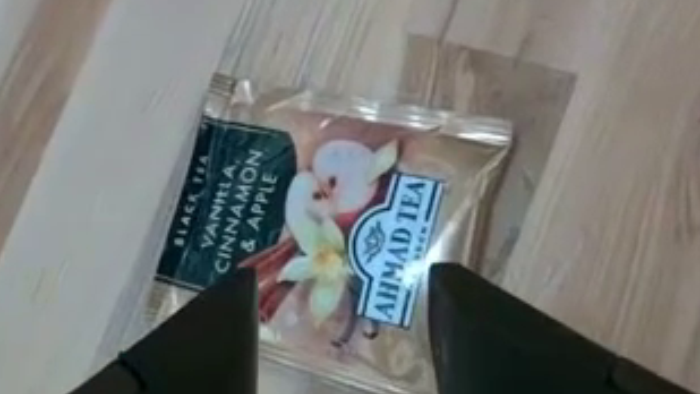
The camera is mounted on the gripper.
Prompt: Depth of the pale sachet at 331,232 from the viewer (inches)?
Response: 6.6

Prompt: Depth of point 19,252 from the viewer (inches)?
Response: 7.9

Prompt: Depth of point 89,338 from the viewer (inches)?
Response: 7.4

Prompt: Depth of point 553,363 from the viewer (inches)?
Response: 3.0

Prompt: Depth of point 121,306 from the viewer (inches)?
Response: 7.3

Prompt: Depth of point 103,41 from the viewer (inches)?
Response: 8.1

